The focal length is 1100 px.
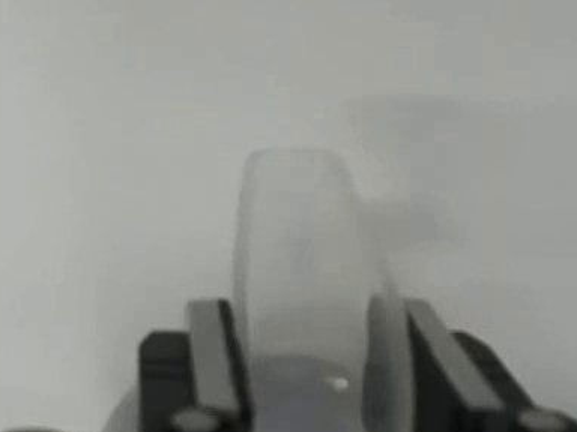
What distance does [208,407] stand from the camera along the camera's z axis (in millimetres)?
132

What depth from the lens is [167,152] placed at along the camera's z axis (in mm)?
234

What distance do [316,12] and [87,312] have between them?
84 mm

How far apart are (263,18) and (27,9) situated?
48mm

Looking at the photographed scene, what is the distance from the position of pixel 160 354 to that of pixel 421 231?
103 millimetres

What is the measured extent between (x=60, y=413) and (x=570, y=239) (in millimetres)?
121

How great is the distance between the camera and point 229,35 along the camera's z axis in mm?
224

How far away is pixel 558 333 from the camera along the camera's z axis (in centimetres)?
25.5

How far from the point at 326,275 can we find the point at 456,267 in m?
0.071

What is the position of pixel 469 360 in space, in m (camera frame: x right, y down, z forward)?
(0.024, 0.020, 0.154)

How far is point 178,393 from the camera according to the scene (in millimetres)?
142

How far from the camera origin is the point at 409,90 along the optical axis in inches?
9.08

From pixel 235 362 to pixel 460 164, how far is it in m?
0.103

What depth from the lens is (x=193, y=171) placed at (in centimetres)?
23.5

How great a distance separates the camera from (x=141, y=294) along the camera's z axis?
0.247 m

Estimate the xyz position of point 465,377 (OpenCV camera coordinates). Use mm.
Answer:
(22, 21, 149)

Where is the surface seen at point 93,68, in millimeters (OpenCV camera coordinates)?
(-40, -31, 225)

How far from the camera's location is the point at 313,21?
22.4 centimetres
